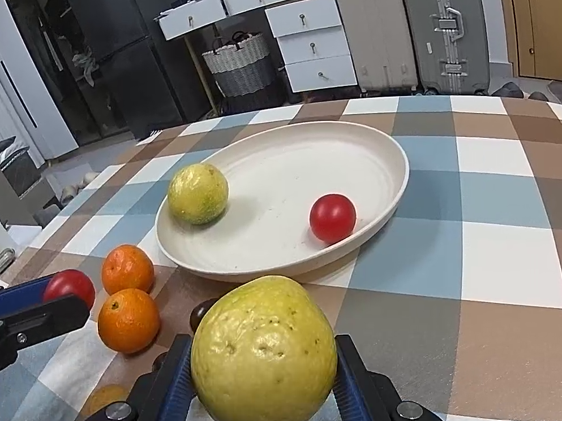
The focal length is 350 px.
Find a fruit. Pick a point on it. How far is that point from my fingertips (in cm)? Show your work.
Where the fingertips would meet: pixel (265, 355), depth ≈ 12.9 cm
Fruit: pixel (263, 357), depth ≈ 9.4 cm
Ahead = object depth − fingertip depth = 9.4 − 12.9 = -3.5 cm
Right of the fingertips ≈ -0.1 cm
Down from the fingertips ≈ -0.9 cm
Straight-line distance = √(ahead² + right² + down²) = √((-3.5)² + (-0.1)² + (-0.9)²) = 3.6 cm
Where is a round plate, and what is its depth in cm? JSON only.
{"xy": [275, 171], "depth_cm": 32.9}
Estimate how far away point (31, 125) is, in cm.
327.6
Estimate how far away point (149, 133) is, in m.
2.595
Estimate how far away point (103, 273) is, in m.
0.251
